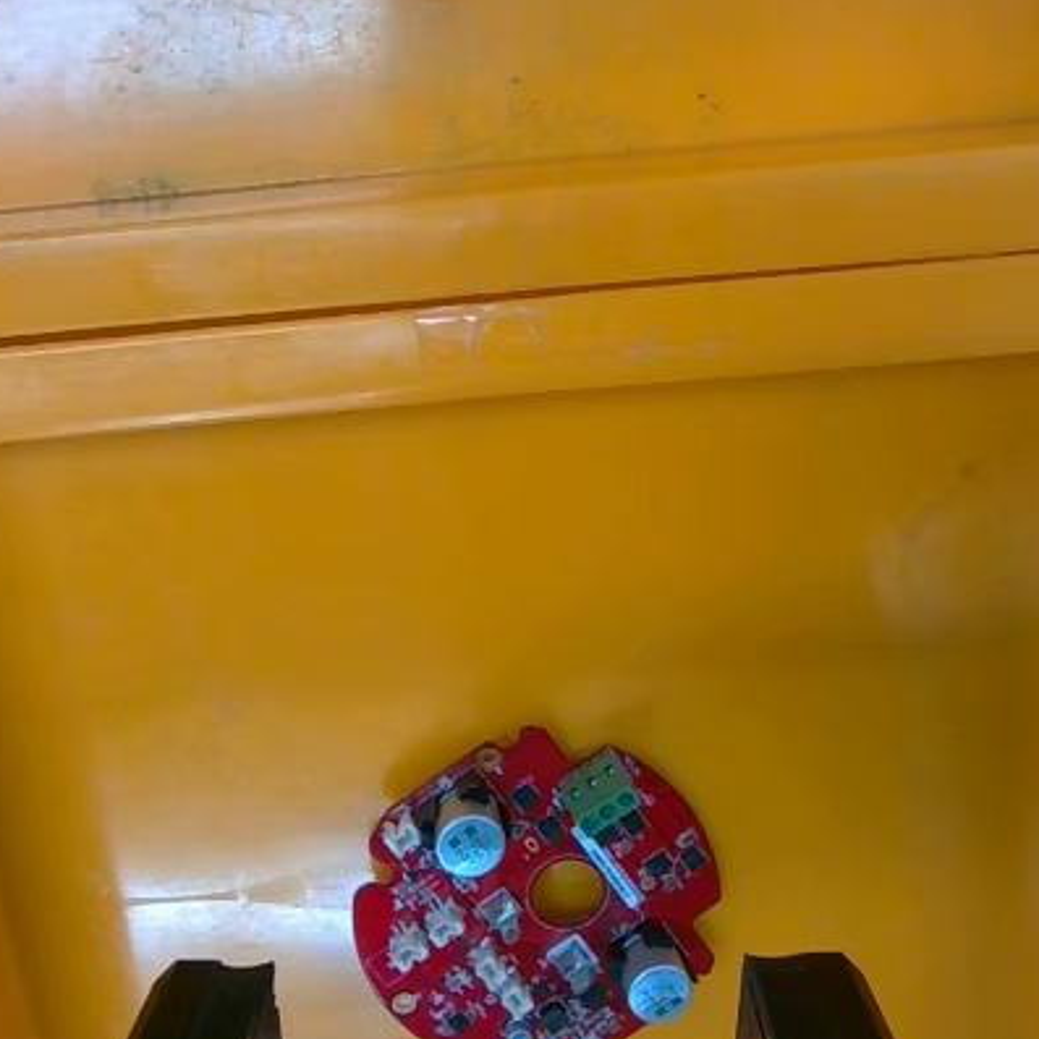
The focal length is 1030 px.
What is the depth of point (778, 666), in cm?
24.6
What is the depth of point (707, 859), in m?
0.259
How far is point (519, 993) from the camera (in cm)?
25.2
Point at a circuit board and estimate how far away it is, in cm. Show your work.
Pixel: (537, 935)
Opposite edges: (391, 1011), (688, 805)
Apparent size = √((688 - 391)² + (1011 - 805)²) = 361 px
True size ≈ 9.0 cm
Depth = focal length × true size / apparent size = 1030 × 9.0 / 361 = 25.7 cm
